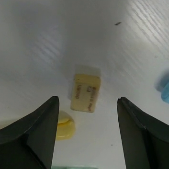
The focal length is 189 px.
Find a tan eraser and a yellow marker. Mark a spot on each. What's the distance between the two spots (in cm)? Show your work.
Tan eraser: at (85, 92), depth ≈ 16.2 cm
Yellow marker: at (63, 129), depth ≈ 18.4 cm
Difference across the image ≈ 4.5 cm
Depth difference = 18.4 - 16.2 = 2.2 cm
Straight-line distance = sqrt(difference across the image^2 + depth difference^2) = sqrt(4.5^2 + 2.2^2) = 5.0 cm
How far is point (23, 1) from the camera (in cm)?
13.6
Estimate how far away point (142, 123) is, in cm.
8.8
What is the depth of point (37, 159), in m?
0.09
